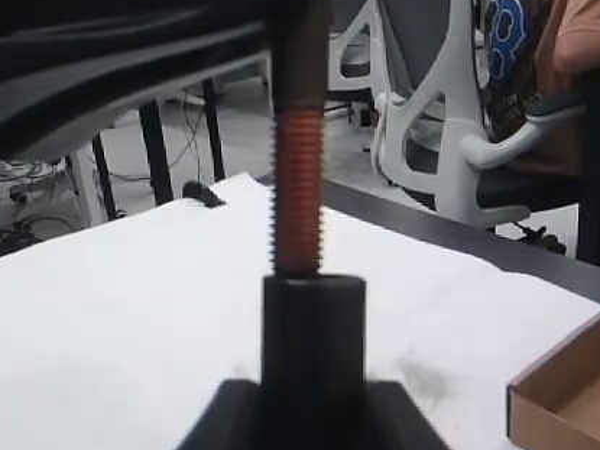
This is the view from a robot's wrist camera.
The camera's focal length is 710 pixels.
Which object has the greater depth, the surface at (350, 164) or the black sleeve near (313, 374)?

I'd go with the surface at (350, 164).

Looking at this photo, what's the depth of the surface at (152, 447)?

Somewhere near 46.9 cm.

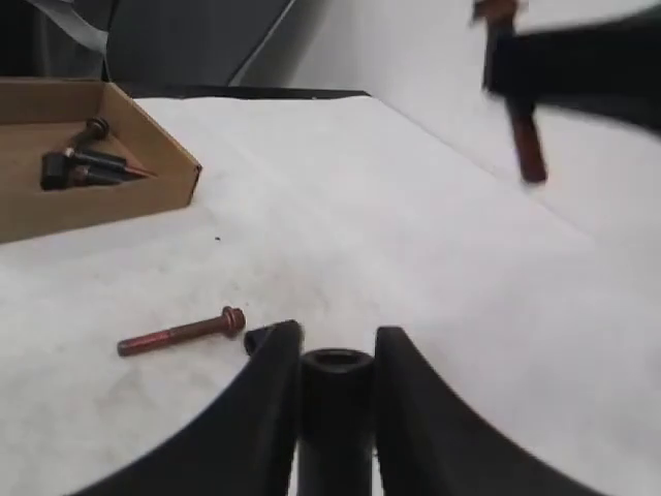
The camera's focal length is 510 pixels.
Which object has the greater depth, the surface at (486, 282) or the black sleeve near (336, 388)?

I'd go with the surface at (486, 282).

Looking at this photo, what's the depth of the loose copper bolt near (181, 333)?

Somewhere near 30.6 cm.

